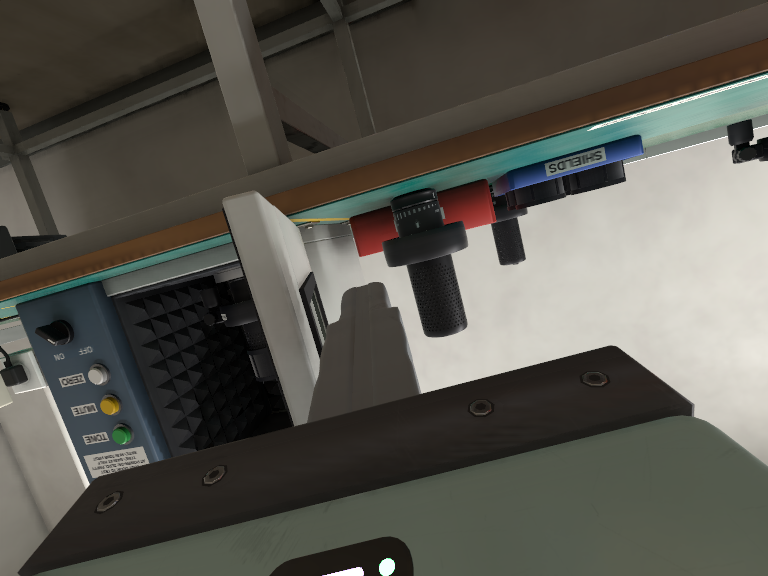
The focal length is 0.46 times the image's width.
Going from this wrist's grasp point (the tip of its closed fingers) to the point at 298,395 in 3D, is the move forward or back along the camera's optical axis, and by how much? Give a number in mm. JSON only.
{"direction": "back", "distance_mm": 24}

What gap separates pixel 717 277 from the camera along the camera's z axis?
1.163 metres

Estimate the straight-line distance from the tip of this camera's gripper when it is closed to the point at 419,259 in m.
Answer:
0.212

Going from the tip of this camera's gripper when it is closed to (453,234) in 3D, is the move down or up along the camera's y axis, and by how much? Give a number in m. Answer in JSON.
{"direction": "up", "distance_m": 0.066}

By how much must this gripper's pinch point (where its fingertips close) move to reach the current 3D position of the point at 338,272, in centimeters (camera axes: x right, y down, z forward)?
(-6.0, -3.2, 35.9)

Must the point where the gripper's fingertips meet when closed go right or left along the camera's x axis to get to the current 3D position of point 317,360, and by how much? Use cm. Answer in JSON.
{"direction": "left", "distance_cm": 2.7}

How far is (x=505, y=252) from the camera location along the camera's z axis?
0.760 m

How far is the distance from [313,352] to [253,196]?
0.263ft

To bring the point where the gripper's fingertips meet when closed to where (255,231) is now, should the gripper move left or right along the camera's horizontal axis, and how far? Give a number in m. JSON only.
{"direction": "left", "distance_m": 0.045}

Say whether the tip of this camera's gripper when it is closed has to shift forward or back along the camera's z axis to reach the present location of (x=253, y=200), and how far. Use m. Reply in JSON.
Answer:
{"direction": "back", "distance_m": 0.035}

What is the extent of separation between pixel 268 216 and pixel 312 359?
0.068 metres

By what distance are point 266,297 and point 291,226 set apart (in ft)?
0.479

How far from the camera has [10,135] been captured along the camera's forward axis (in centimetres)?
129.3

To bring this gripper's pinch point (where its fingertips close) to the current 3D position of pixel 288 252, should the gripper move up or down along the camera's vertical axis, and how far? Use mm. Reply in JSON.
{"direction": "up", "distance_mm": 29}

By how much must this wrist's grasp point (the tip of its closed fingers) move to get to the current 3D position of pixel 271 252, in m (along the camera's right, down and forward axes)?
(-0.039, -0.024, -0.032)

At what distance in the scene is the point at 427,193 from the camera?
0.401m

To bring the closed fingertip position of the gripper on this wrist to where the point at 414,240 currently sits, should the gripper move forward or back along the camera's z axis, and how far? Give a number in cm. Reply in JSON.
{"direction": "forward", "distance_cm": 20.0}

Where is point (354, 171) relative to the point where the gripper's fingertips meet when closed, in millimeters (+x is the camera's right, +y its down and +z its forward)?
(-17, -108, 125)

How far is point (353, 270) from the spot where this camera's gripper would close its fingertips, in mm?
439

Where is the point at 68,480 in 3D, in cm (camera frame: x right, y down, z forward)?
(-157.3, 96.0, 183.4)
